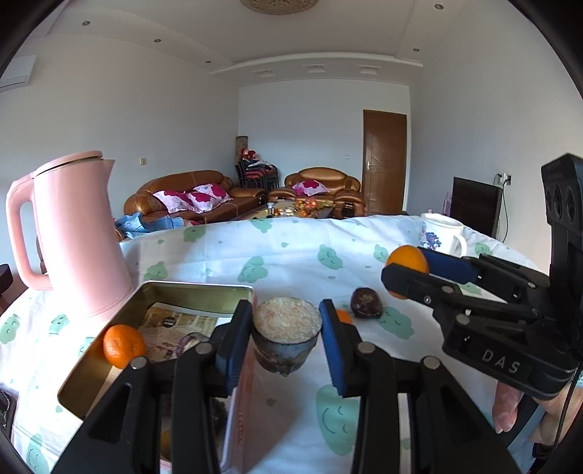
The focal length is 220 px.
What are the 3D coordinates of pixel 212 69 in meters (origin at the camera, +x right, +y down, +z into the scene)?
(-1.308, -3.260, 2.887)

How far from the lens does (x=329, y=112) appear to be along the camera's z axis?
3669mm

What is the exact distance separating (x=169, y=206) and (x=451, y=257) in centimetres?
246.5

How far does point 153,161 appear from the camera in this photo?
243.0cm

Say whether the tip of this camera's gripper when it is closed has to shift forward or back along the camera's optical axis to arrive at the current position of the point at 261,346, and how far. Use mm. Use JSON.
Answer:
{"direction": "back", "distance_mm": 27}

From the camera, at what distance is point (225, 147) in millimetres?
3930

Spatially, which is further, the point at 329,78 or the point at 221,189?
the point at 329,78

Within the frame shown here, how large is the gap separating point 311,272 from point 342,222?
0.536 feet

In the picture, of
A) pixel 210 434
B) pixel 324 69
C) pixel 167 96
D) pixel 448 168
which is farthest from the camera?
pixel 324 69

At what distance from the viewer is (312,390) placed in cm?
16.7

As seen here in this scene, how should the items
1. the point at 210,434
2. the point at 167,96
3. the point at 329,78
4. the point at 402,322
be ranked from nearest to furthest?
the point at 210,434 → the point at 402,322 → the point at 167,96 → the point at 329,78

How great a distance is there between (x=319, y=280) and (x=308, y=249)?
89 millimetres

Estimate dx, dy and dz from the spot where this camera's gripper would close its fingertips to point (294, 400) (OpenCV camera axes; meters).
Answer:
(0.008, 0.094, 0.028)

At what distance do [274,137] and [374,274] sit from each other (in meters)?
4.426

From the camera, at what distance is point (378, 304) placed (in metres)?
0.257

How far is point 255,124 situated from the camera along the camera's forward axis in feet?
13.539

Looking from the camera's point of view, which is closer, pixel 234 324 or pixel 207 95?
pixel 234 324

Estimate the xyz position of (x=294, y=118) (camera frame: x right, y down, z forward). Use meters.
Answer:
(0.192, -2.603, 3.881)

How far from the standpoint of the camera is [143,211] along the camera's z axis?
2027mm

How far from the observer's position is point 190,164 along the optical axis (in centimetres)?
314.0

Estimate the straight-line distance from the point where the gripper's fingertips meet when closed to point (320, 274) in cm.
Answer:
24.4

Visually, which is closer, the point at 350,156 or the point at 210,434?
the point at 210,434

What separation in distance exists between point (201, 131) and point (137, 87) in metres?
1.495

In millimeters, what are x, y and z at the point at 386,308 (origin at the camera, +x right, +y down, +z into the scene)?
(139, 80, 275)

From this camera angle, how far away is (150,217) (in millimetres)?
1861

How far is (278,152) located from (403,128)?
259.3 cm

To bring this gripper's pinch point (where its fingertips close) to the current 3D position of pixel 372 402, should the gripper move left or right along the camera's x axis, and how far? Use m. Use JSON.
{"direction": "right", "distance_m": 0.026}
